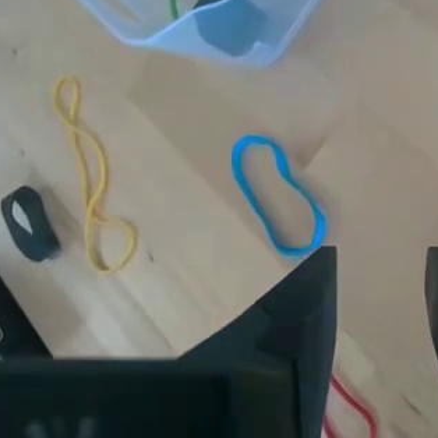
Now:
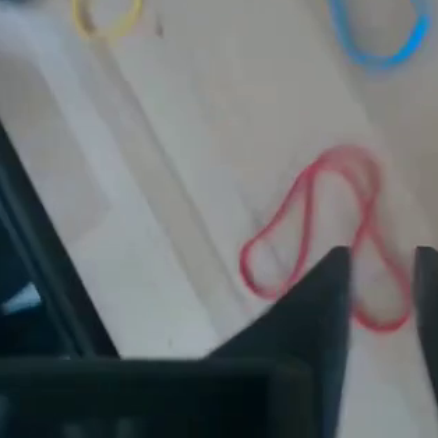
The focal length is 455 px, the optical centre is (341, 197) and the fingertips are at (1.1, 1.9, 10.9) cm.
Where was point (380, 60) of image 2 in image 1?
[298, 248]
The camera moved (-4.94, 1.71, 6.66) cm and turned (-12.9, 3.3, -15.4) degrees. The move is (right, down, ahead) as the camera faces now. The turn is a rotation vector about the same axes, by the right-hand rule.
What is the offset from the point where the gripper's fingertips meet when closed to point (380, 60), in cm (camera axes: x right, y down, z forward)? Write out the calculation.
Same point in image 1: (298, 248)
Lens distortion: small
With the camera's turn undone = (298, 248) rotated by (12.9, -3.3, 15.4) degrees = (273, 129)
Parallax in x = 273 - 380 = -107 px
Pixels from centre = 273 - 341 = -68 px
Depth = (focal length · move right - pixels from centre · move ahead) / parallax = (455 · (-4.94) - (-68) · 6.66) / (-107) = (-2247.7 - (-452.88)) / (-107) = -1794.82 / (-107) = 16.8 cm
Right of the camera = (x - centre x) · depth / focal length = (380 - 341) · 16.8 / 455 = 1.4 cm
Down from the camera = (y - centre y) · depth / focal length = (60 - 197) · 16.8 / 455 = -5.1 cm
Offset = (right, down, depth) - fingertips = (1.4, -5.1, 16.8) - (1.1, 1.9, 10.9) = (0.3, -7.0, 5.9) cm
If I closed now, would that point be between the fingertips? no
